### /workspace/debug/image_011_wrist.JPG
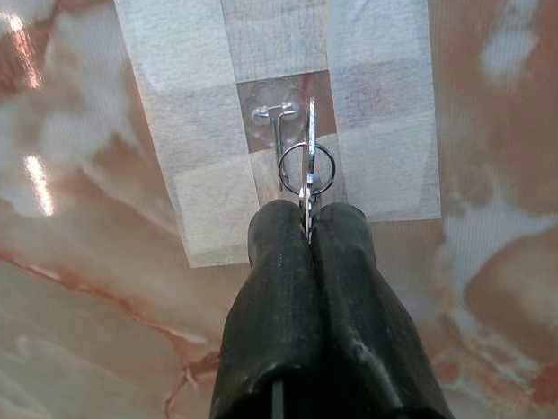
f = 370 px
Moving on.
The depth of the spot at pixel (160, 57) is 121 millimetres.
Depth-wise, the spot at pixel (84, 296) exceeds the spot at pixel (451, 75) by 43 millimetres.
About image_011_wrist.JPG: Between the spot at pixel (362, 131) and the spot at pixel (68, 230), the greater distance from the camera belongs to the spot at pixel (68, 230).
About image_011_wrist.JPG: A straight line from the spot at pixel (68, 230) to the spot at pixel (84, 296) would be 33 millimetres long.
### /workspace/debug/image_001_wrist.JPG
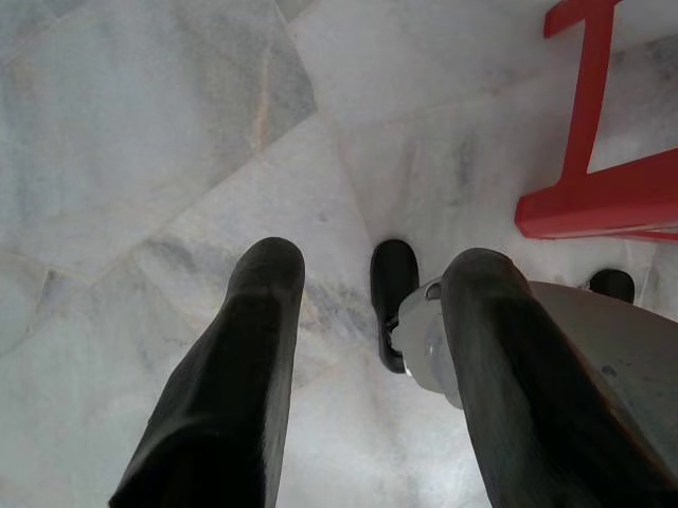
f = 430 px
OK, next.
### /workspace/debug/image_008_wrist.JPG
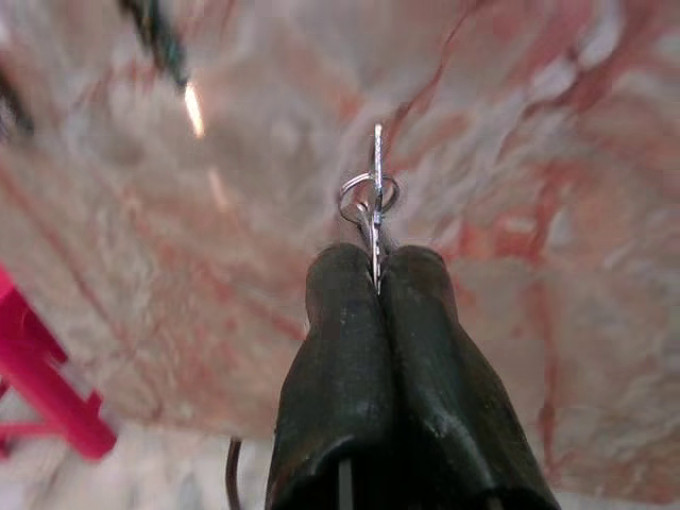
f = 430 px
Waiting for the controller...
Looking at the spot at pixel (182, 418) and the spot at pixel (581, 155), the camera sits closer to the spot at pixel (581, 155).
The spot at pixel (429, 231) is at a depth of 379 millimetres.
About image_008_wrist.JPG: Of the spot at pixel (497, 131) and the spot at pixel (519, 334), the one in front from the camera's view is the spot at pixel (497, 131).
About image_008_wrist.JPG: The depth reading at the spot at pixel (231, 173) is 404 millimetres.
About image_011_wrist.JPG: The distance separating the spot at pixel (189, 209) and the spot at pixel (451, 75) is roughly 104 millimetres.
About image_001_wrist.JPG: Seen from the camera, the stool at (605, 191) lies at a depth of 453 millimetres.
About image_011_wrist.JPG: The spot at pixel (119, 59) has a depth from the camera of 122 millimetres.
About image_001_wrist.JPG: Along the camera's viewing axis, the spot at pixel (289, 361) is 90 millimetres out.
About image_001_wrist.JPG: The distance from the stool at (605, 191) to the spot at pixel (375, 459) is 495 millimetres.
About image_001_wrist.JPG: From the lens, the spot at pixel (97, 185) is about 640 millimetres away.
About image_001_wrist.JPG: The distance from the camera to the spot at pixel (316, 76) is 621 millimetres.
